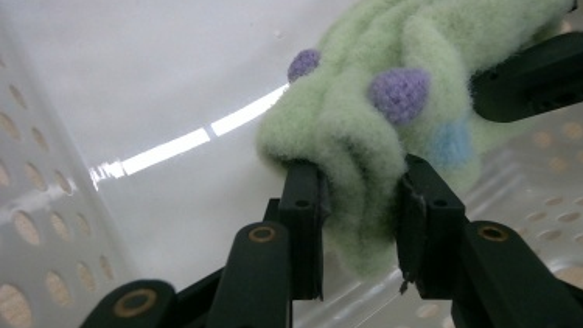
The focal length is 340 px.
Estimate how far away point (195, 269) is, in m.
0.13
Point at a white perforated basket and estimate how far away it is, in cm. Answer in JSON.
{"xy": [146, 53], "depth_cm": 14.0}
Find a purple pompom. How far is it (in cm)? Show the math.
Position in the image: (398, 86)
Edges: (370, 96), (426, 96)
Size in pixels = 426 - 370 = 56 px
Actual size ≈ 1.5 cm
Depth = focal length × actual size / size in pixels = 340 × 1.5 / 56 = 9.1 cm
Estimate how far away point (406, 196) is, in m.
0.08
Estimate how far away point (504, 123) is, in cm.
10.8
